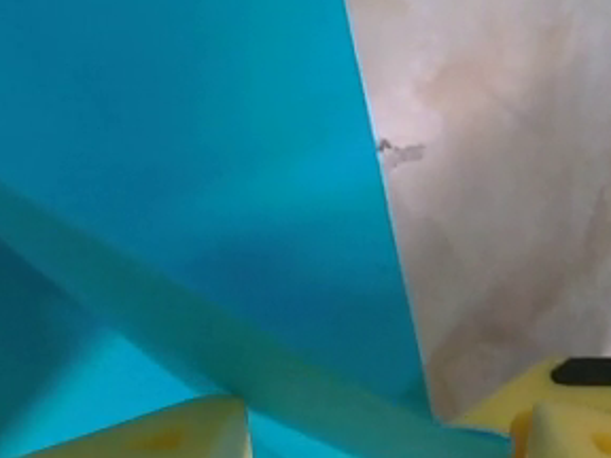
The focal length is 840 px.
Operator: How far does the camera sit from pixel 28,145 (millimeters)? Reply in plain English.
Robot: Pixel 28,145 appears at a camera distance of 97 mm.
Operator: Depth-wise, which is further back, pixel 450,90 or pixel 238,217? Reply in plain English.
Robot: Given pixel 450,90 and pixel 238,217, the farther one from the lens is pixel 450,90.
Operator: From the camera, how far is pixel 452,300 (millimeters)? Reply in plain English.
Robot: Measured from the camera, pixel 452,300 is 160 mm away.
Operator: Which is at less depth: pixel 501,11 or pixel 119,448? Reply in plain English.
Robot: The nearer to the camera, of pixel 501,11 and pixel 119,448, is pixel 119,448.
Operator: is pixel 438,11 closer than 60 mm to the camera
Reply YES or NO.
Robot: NO
